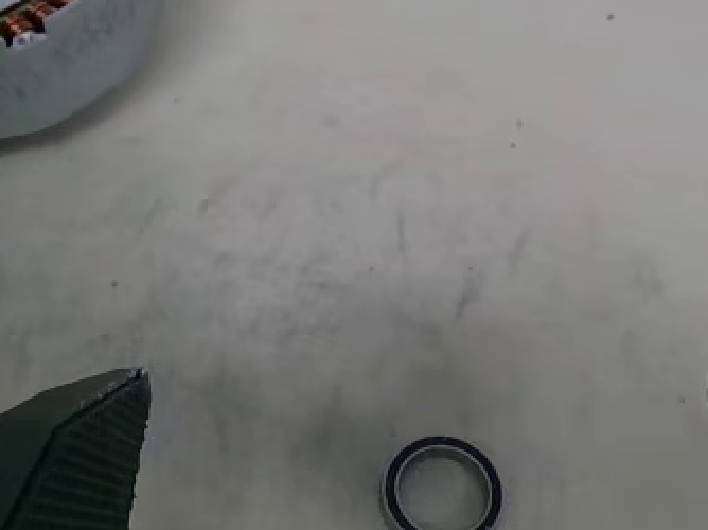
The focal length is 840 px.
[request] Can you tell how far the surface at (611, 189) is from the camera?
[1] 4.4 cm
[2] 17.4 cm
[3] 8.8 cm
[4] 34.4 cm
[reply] [2] 17.4 cm
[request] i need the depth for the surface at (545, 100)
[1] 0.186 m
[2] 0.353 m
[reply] [1] 0.186 m
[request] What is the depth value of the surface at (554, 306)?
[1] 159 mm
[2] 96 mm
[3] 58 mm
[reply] [1] 159 mm
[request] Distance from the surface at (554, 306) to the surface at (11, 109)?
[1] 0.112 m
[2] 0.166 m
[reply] [1] 0.112 m
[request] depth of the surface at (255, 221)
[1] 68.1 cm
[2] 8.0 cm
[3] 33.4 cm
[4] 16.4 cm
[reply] [4] 16.4 cm
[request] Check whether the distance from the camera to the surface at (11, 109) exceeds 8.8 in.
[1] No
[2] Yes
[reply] [1] No
